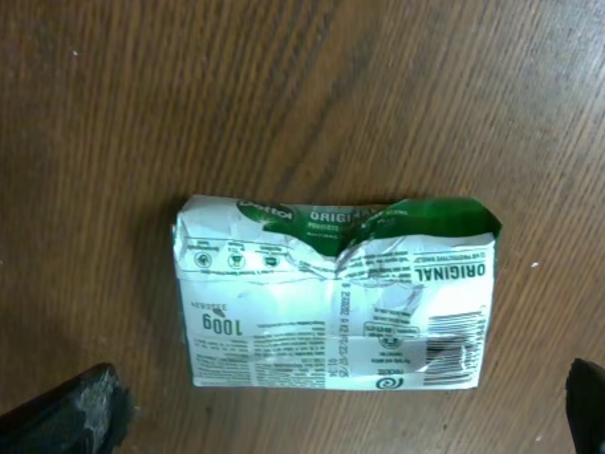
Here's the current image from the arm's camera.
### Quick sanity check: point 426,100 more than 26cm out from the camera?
No

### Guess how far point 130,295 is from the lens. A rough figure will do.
15cm

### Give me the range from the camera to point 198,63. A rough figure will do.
13cm

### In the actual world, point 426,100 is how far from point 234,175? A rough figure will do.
6cm

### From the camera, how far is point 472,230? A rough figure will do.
11cm

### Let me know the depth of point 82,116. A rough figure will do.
13cm

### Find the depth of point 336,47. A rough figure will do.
12cm

